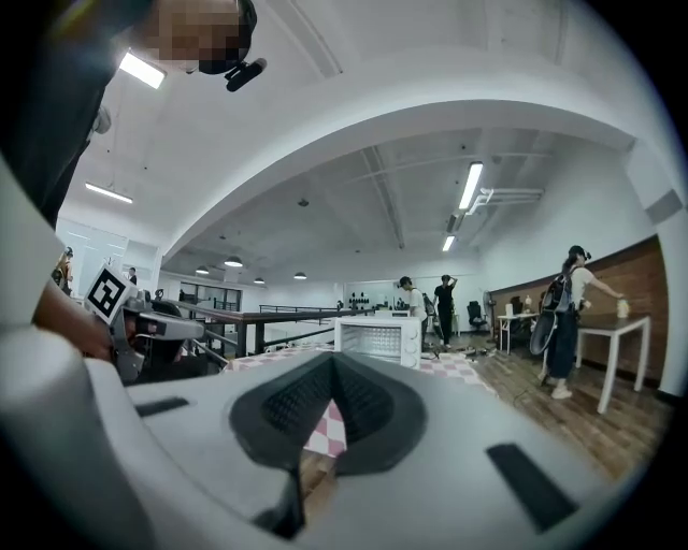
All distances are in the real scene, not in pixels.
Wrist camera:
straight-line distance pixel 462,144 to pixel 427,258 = 4.37 metres
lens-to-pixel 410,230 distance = 4.75 metres
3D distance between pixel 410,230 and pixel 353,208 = 2.07 metres
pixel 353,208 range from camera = 3.96 metres
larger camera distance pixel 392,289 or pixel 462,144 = Pixel 392,289
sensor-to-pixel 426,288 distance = 5.40 metres
